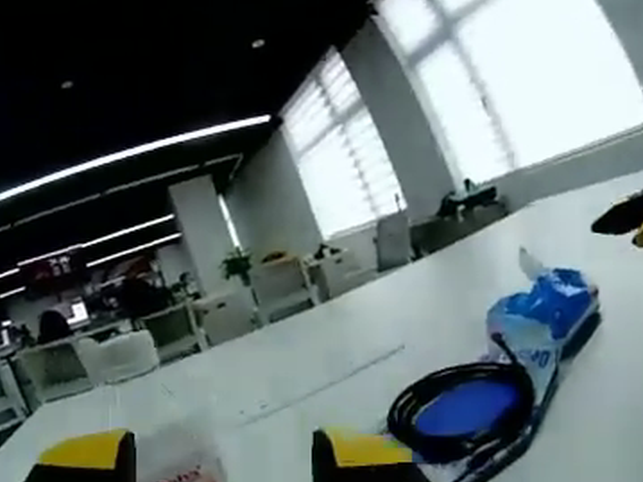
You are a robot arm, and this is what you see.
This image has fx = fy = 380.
distance camera the spot at pixel (x=428, y=70)
Report lengths in centimetres.

281

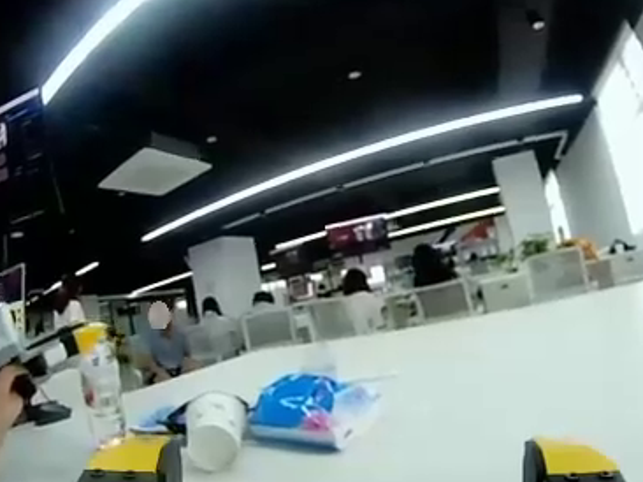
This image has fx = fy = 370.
distance camera the spot at pixel (x=50, y=412)
Report lengths in centimetres.

61

